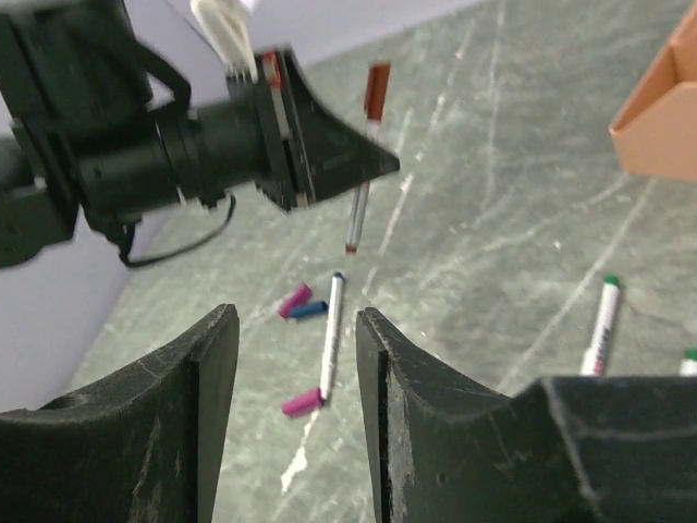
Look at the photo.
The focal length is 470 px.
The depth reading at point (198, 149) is 272 millimeters.
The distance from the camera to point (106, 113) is 235 millimeters.
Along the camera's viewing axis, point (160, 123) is 266 millimeters out.
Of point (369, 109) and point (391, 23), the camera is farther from point (391, 23).
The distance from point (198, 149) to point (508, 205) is 263 millimeters.
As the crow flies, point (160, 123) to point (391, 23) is 551 millimeters.
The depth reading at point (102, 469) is 59 millimeters.
